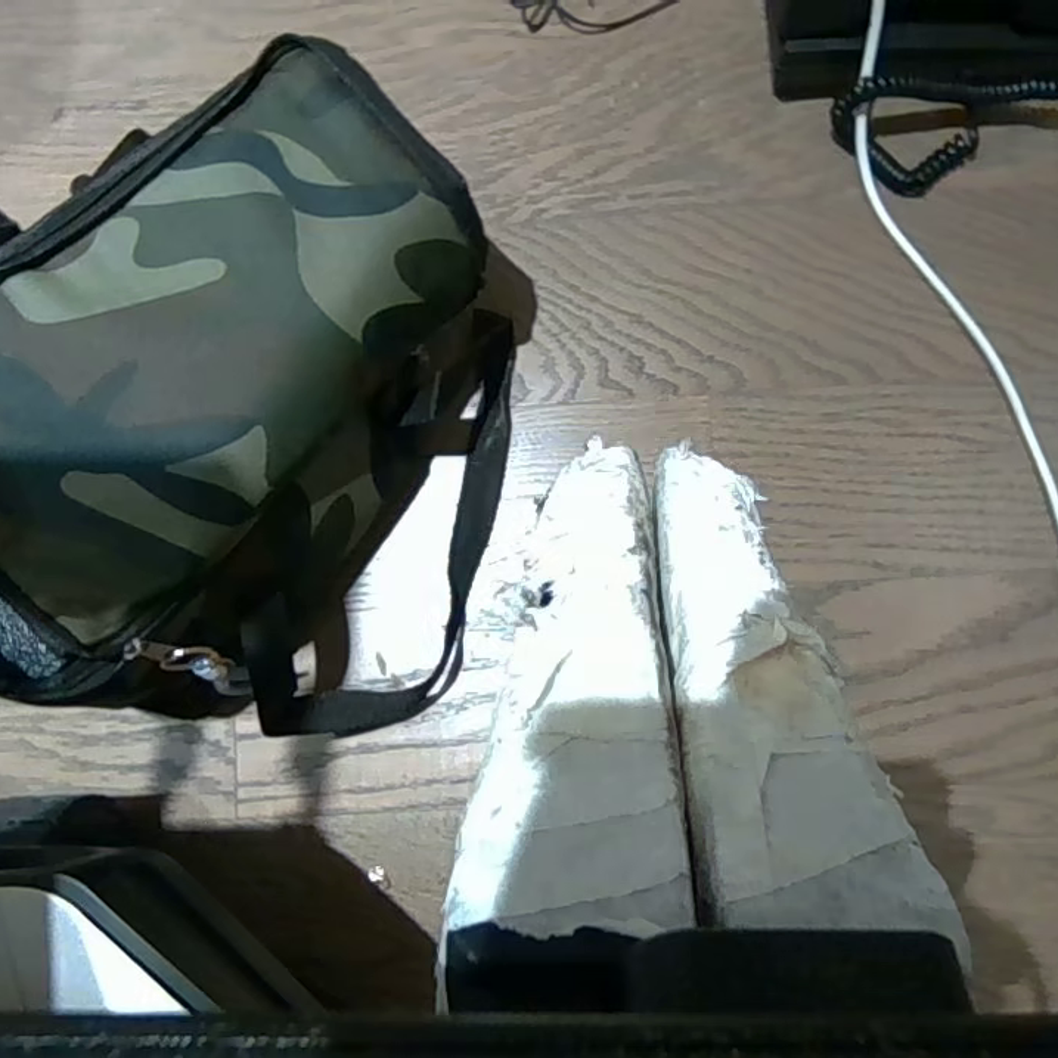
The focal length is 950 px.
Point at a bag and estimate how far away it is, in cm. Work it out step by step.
Location: (176, 356)
Endpoints: (102, 706), (214, 94)
Apparent size = sqrt((214 - 102)^2 + (706 - 94)^2) = 622 px
Real size: about 32.7 cm
Depth = focal length * real size / apparent size = 950 * 32.7 / 622 = 49.9 cm
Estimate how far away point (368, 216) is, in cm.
50.3
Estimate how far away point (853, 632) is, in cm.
61.6
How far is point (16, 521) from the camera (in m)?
0.470
